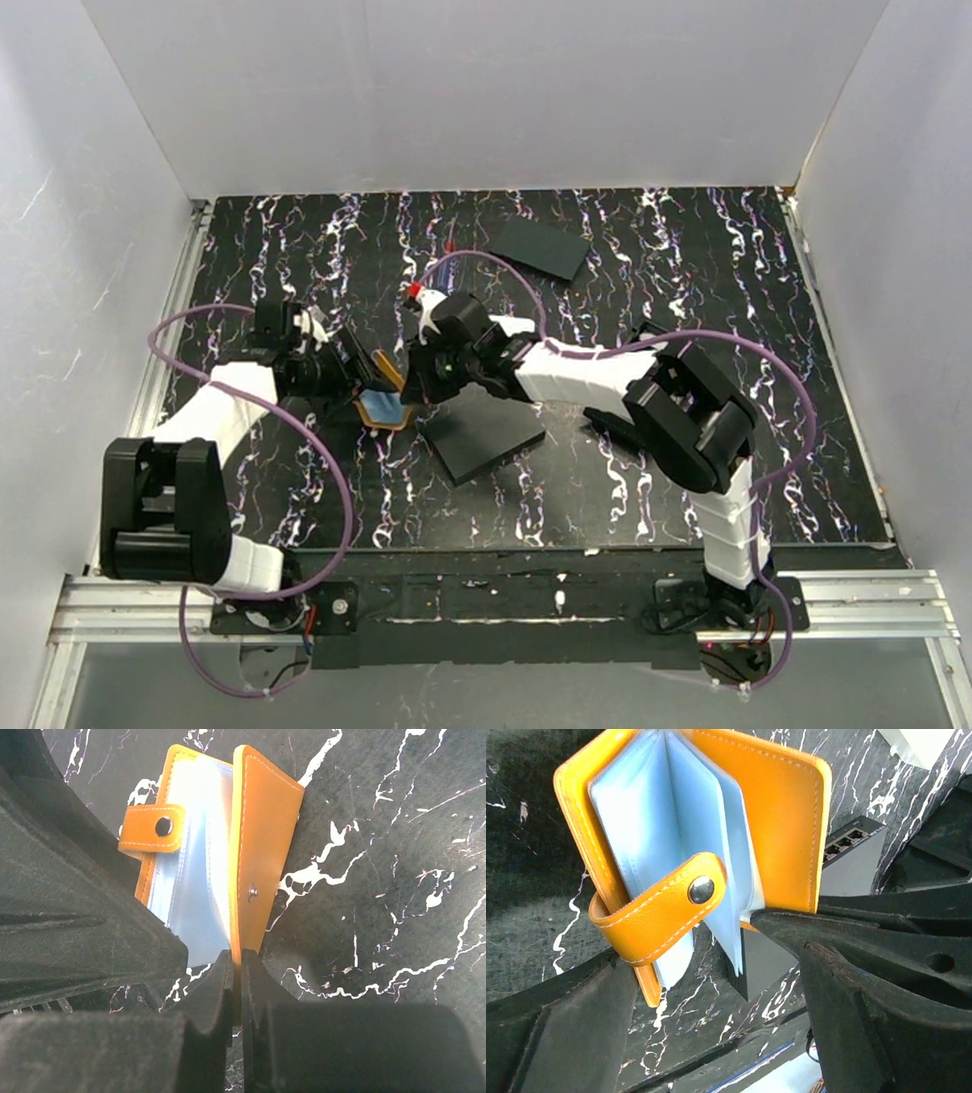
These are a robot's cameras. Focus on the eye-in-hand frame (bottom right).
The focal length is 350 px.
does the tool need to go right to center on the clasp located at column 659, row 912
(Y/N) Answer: N
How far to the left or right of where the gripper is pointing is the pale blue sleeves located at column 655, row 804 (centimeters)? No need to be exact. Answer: 2 cm to the left
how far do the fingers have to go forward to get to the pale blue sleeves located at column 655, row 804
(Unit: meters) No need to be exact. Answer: 0.02 m
